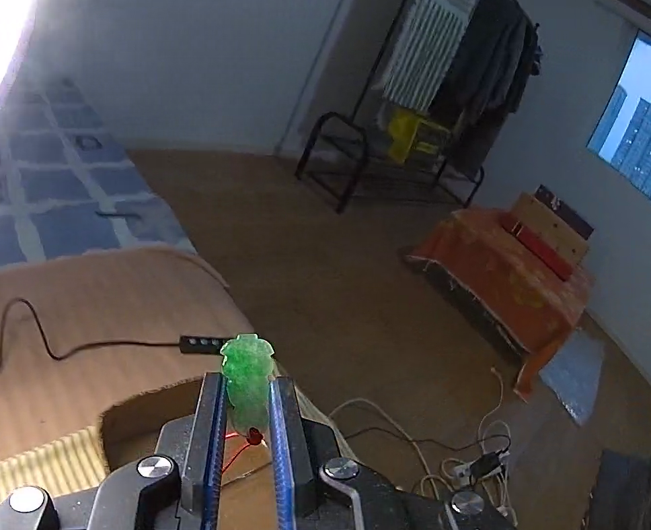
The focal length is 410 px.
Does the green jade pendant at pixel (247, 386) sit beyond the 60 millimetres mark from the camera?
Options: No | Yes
Yes
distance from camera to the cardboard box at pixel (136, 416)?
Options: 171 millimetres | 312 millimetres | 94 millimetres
312 millimetres
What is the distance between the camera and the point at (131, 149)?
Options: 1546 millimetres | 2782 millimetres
1546 millimetres
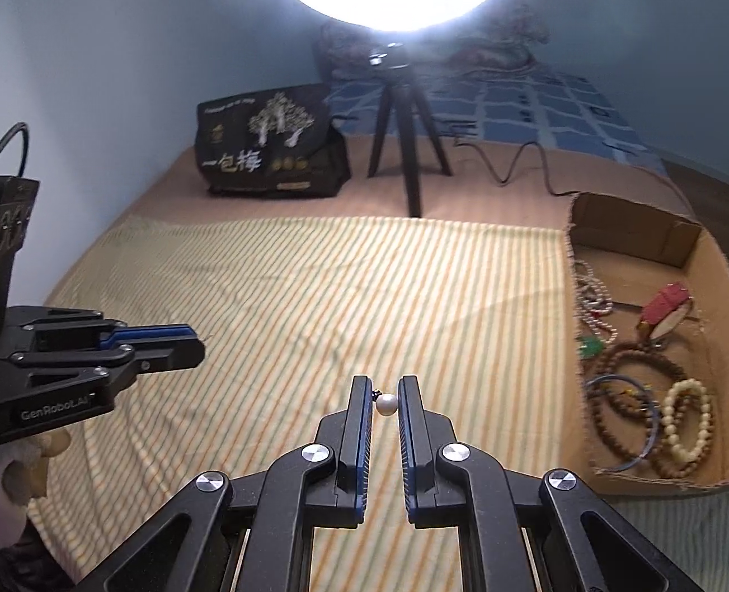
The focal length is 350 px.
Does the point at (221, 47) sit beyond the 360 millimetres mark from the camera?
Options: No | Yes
Yes
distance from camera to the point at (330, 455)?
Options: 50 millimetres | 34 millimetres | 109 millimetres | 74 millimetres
74 millimetres
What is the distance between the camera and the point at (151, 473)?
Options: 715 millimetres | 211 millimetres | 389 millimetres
211 millimetres
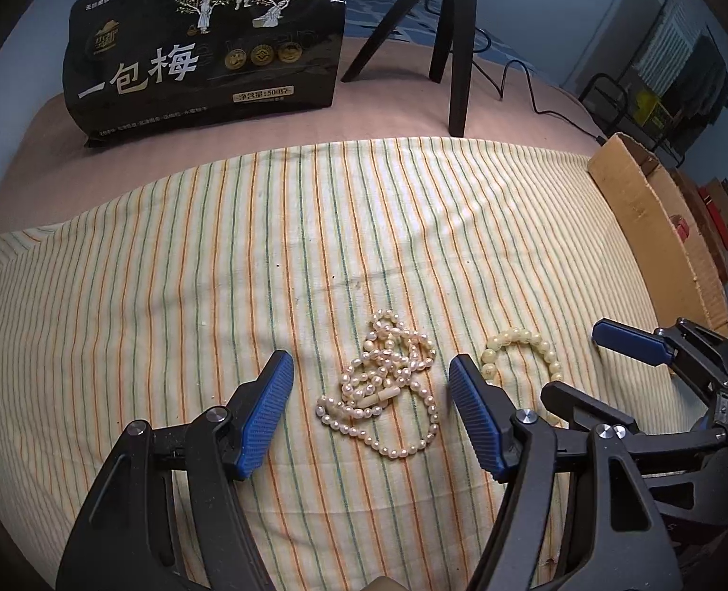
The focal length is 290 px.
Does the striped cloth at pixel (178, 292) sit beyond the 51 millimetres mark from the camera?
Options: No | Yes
Yes
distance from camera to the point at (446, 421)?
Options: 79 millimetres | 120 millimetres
120 millimetres
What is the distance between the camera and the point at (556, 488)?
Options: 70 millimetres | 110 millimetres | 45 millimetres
110 millimetres
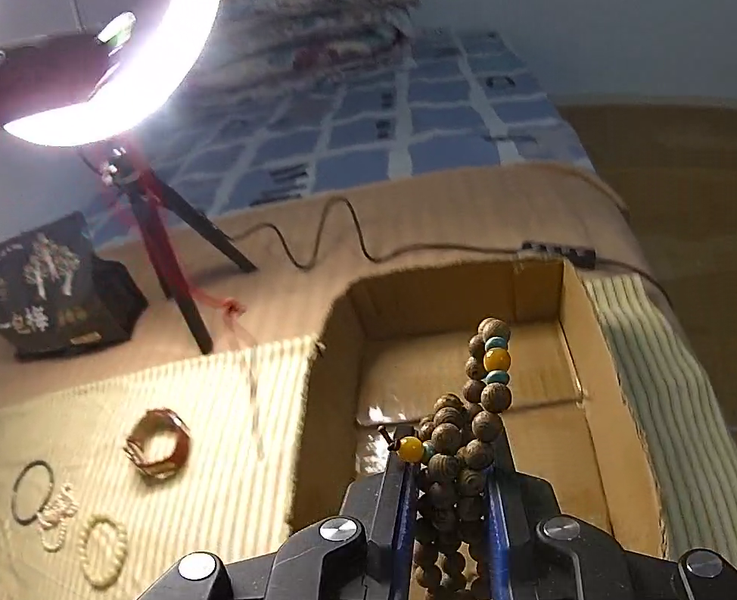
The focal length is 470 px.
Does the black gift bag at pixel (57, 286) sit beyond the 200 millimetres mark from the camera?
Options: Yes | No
Yes
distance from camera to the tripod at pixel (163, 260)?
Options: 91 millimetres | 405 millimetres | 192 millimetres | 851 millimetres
405 millimetres
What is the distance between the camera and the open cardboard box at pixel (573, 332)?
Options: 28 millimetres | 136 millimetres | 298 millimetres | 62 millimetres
298 millimetres
